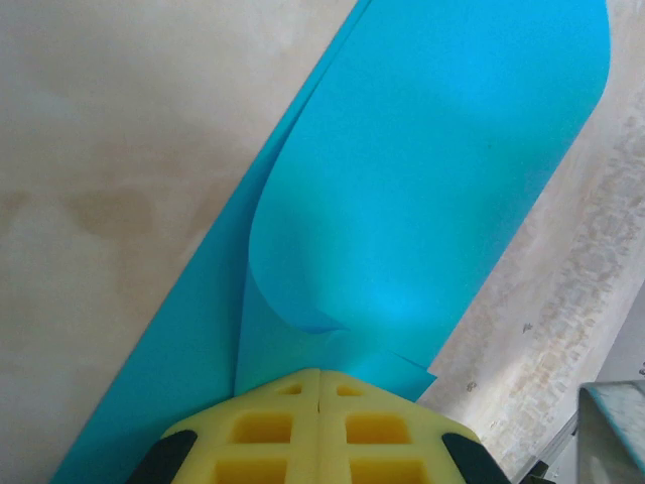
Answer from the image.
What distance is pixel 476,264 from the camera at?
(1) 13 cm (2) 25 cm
1
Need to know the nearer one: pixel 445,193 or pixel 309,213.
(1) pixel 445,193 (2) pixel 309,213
2
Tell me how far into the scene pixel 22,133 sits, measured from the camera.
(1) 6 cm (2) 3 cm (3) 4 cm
3
